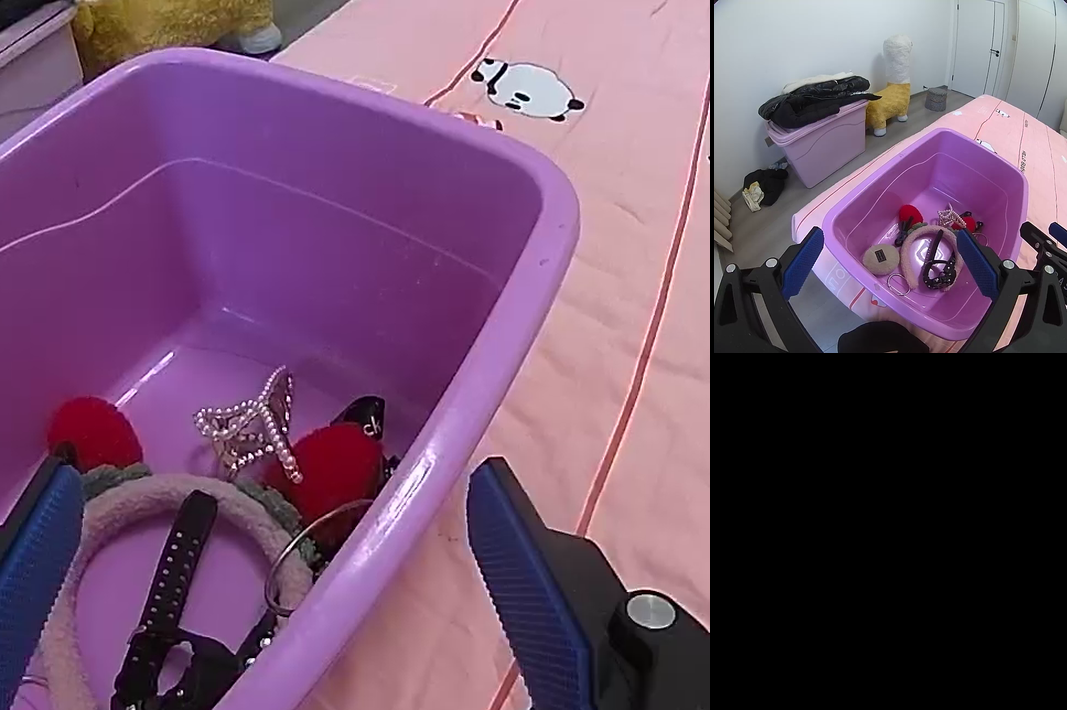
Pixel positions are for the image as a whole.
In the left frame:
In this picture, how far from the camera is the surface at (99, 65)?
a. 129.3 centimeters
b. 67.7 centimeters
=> a
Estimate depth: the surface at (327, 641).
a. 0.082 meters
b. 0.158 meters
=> b
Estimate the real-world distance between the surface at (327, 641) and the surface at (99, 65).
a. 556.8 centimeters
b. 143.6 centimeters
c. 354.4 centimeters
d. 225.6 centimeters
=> b
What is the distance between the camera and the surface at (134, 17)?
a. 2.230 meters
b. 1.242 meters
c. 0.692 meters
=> b
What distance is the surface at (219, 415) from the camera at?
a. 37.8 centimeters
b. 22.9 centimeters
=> a
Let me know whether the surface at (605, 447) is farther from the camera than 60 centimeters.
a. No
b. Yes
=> a
